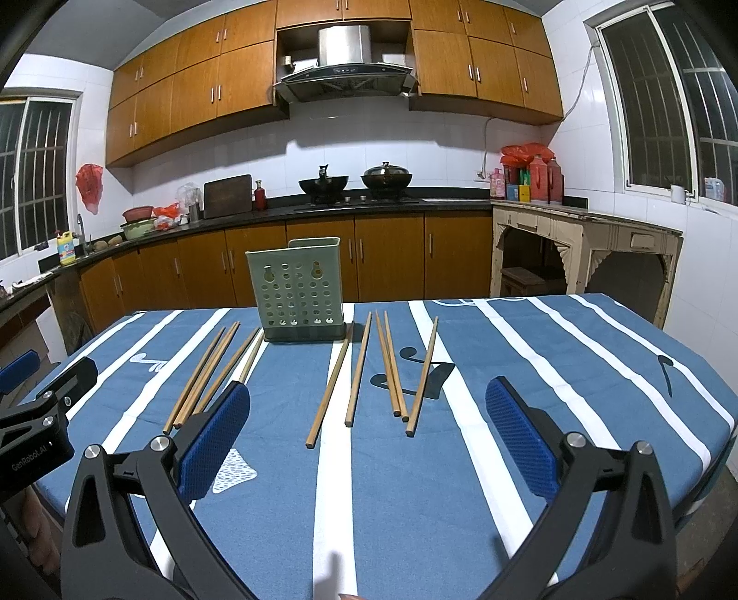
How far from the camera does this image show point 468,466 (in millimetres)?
202

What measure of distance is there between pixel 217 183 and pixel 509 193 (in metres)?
2.215

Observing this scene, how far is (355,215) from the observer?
4.879 feet

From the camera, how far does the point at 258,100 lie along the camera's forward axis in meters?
1.385

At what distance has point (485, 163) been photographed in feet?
6.195

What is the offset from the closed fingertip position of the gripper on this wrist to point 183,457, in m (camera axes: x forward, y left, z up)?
(-0.070, 0.054, -0.009)

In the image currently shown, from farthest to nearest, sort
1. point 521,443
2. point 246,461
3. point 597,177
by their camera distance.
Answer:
point 597,177 → point 246,461 → point 521,443

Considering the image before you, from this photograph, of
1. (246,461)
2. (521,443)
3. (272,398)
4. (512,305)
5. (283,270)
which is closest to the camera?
(521,443)

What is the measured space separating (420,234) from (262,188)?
120.3cm

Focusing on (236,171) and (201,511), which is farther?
(236,171)

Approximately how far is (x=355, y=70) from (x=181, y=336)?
168.3 cm

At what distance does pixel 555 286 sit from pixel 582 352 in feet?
3.364

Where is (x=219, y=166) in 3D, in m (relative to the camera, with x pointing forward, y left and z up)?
(1.857, 1.179, 1.052)

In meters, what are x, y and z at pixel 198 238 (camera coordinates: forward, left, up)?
(1.492, 1.043, 0.372)

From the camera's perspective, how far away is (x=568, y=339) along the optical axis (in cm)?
37.6

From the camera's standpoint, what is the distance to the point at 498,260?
1.479m

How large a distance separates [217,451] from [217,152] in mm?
2417

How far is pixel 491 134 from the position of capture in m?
1.805

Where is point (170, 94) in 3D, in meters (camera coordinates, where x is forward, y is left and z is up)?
(1.282, 1.453, 1.507)

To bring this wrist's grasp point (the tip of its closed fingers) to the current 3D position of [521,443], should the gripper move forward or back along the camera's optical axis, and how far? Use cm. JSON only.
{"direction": "back", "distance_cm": 5.4}

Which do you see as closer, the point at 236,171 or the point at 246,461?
the point at 246,461

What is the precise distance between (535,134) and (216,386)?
2628 millimetres

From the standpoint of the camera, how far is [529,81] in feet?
4.333

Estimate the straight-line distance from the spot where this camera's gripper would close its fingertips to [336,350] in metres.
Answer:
0.279

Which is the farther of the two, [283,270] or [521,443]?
[283,270]

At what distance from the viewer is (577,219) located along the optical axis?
0.724 metres

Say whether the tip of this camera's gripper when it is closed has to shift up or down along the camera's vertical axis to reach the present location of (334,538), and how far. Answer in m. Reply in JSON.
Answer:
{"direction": "down", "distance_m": 0.132}
